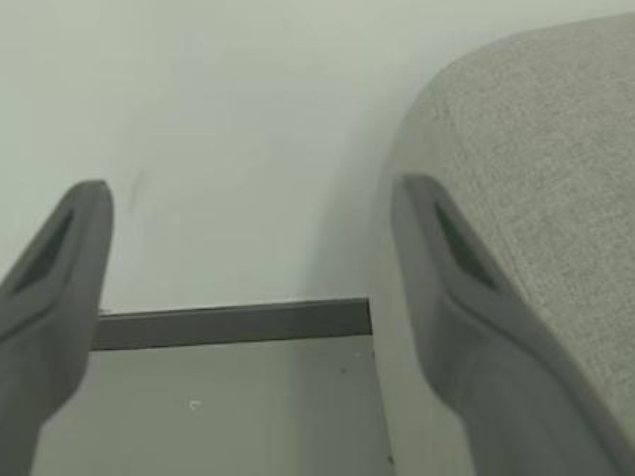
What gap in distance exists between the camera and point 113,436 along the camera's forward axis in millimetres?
596

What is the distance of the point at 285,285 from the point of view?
62.1 centimetres

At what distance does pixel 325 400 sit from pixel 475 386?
1.836ft

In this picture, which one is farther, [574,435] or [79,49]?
[79,49]

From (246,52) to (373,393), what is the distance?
323mm

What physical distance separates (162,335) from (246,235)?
0.487 feet

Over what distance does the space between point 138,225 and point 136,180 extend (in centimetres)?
4.8

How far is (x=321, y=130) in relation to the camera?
508 mm

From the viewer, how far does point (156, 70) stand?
0.46 m

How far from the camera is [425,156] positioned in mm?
366

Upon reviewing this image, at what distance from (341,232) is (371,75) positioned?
0.487 feet

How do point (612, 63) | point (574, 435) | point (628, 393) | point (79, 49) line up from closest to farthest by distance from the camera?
1. point (574, 435)
2. point (628, 393)
3. point (612, 63)
4. point (79, 49)

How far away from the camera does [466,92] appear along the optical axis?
36.4 cm

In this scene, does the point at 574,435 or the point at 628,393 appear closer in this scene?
the point at 574,435

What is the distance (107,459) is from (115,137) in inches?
10.72

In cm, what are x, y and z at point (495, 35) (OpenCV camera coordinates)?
(11.6, -13.3, 46.4)

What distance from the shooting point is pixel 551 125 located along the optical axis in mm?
314

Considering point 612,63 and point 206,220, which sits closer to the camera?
point 612,63

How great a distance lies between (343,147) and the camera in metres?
0.52

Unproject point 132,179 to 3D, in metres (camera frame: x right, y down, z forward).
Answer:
(-0.142, -0.046, 0.526)

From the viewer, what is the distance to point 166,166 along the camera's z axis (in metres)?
0.52

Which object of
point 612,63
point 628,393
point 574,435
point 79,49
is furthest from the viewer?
point 79,49

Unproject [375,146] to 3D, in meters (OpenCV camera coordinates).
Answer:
(0.043, -0.068, 0.521)
